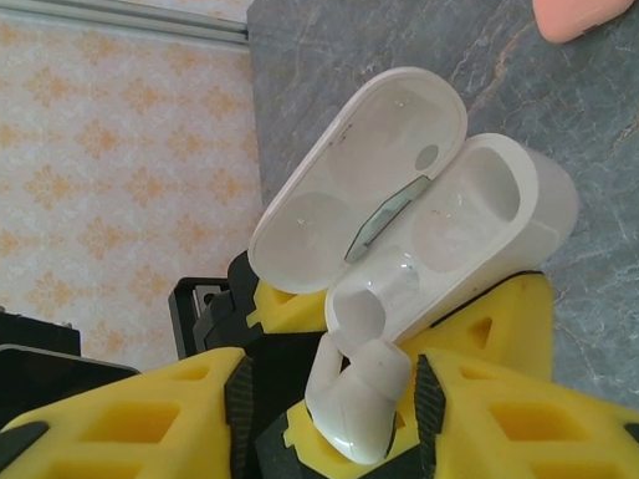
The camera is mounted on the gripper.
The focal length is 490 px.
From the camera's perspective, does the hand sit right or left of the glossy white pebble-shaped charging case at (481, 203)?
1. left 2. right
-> 1. left
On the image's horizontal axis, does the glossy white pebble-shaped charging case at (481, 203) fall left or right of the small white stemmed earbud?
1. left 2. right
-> 2. right
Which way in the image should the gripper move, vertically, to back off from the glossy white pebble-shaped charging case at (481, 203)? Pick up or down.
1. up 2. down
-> 2. down
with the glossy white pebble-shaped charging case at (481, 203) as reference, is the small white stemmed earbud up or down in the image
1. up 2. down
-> 2. down
